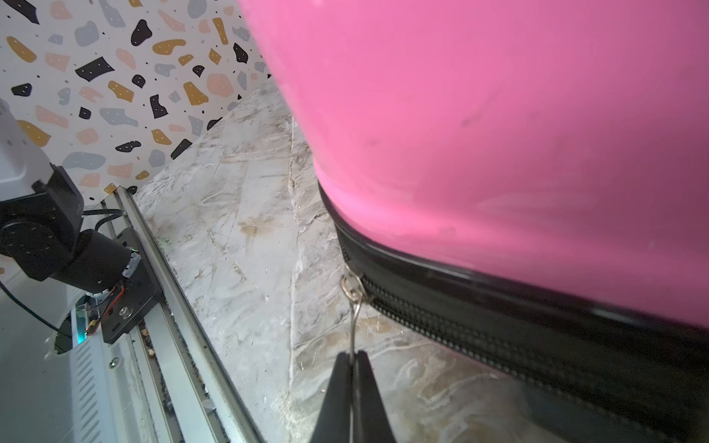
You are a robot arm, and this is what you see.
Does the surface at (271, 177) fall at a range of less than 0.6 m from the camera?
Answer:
yes
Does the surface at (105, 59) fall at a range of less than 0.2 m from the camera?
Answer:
no
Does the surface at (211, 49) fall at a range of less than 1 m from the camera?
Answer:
yes
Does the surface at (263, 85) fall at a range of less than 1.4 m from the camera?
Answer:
yes
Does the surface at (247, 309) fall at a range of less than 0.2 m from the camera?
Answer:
no
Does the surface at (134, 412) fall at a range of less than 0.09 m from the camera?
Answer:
no
